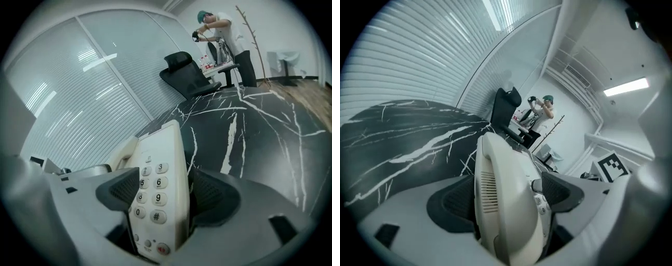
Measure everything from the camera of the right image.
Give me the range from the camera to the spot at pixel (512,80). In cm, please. It's roughly 89.6 cm from the lens.
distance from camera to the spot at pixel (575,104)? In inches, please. Maybe 82.2 in.
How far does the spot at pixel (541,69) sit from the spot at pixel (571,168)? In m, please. ~3.395 m
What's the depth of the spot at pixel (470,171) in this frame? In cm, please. Estimated at 15.1 cm.
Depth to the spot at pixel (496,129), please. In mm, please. Somewhere near 506 mm.
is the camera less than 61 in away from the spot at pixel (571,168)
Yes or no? no
